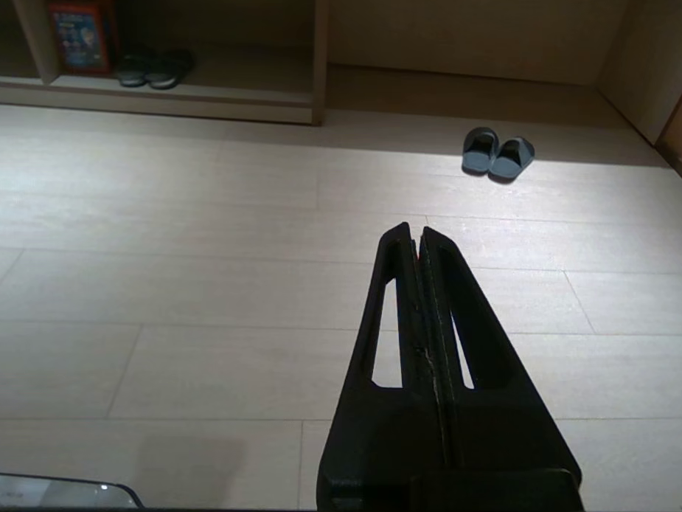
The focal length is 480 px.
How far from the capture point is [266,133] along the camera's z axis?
1500mm

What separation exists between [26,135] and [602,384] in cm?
159.4

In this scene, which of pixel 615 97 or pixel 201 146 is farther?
pixel 615 97

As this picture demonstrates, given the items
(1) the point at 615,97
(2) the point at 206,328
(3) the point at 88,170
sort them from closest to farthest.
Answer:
1. (2) the point at 206,328
2. (3) the point at 88,170
3. (1) the point at 615,97

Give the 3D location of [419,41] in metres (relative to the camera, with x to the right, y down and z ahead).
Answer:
(0.317, -0.865, 1.898)

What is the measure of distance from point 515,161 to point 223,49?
112.9 centimetres

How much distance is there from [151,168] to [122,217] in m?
0.210

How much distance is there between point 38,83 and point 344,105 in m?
0.937

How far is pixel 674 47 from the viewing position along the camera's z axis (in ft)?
4.956

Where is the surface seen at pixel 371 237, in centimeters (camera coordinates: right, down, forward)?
(7.5, -4.5, 114.5)

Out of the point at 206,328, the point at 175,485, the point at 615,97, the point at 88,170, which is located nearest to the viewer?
the point at 175,485

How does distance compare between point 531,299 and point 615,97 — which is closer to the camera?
point 531,299

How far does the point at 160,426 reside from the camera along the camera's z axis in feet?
2.568

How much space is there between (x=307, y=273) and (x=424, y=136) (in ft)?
2.463

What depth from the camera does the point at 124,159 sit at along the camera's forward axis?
134.9cm

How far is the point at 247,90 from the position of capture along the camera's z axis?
1.562 meters

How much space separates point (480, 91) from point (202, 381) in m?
1.556

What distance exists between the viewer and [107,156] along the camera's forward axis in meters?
1.349

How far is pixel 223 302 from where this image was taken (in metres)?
0.985

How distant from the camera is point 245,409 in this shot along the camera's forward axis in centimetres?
81.2

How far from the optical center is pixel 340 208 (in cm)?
124.6

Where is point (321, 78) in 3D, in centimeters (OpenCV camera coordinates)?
(-5.8, -54.1, 146.1)
